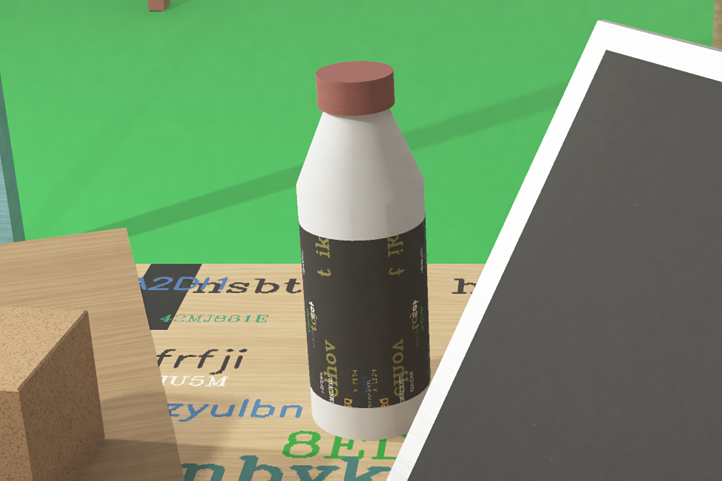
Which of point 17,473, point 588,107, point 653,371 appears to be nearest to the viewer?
point 653,371

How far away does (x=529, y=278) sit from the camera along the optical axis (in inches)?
16.65

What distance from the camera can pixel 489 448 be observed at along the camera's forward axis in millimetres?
414

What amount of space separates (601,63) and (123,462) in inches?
10.27

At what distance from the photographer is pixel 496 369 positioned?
422 mm

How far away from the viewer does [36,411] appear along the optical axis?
517 millimetres

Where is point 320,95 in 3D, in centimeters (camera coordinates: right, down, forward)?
(-1.6, -5.5, 53.7)

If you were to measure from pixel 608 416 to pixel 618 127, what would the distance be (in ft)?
0.285

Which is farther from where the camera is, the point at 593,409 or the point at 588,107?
the point at 588,107

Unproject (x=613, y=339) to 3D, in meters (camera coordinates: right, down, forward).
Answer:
(0.070, 0.028, 0.392)

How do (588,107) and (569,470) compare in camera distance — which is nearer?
(569,470)

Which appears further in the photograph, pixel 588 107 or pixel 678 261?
pixel 588 107

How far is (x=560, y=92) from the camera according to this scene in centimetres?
308.4

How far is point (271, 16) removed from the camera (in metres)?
3.869

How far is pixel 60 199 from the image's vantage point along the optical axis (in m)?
2.612

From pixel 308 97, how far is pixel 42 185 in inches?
27.68

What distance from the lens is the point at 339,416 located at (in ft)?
1.880

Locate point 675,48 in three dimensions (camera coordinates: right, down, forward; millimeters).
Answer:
(91, -56, 408)

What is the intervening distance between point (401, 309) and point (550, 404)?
15.9 cm

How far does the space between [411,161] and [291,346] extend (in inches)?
5.64

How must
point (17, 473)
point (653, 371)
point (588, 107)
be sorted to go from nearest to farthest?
point (653, 371) → point (588, 107) → point (17, 473)

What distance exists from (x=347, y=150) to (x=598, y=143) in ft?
0.455

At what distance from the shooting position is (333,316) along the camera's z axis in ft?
1.823
